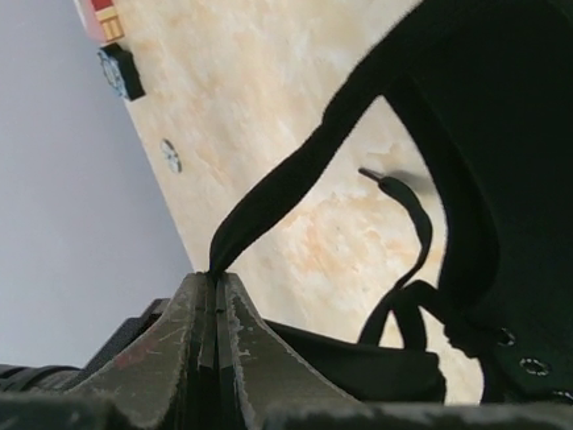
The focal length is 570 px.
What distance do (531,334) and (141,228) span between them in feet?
2.16

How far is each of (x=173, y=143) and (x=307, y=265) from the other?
0.23 metres

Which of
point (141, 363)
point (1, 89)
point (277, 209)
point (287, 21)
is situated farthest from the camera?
point (1, 89)

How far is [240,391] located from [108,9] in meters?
0.55

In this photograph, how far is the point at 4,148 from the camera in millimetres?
663

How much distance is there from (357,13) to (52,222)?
0.57 meters

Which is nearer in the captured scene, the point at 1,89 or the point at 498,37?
the point at 498,37

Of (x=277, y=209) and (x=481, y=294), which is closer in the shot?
(x=277, y=209)

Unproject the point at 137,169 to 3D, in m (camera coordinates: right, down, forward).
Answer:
(-0.204, -0.062, 0.759)

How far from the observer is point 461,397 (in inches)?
13.71

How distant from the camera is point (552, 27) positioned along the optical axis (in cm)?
15.4

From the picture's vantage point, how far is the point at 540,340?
186 mm

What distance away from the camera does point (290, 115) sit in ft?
1.18

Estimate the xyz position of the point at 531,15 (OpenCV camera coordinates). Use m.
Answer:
(0.064, -0.053, 0.155)

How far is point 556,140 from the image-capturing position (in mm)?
159

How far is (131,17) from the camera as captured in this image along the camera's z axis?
522 millimetres

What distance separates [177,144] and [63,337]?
32.4 cm

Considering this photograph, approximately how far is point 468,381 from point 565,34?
0.23 meters

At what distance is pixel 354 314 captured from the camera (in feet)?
1.38

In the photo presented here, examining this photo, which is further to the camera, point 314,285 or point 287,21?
point 314,285

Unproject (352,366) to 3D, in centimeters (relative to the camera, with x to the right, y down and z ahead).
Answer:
(2.1, 4.9, 18.9)

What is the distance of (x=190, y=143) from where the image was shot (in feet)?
1.80

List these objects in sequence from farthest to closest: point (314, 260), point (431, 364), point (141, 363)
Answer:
1. point (314, 260)
2. point (431, 364)
3. point (141, 363)
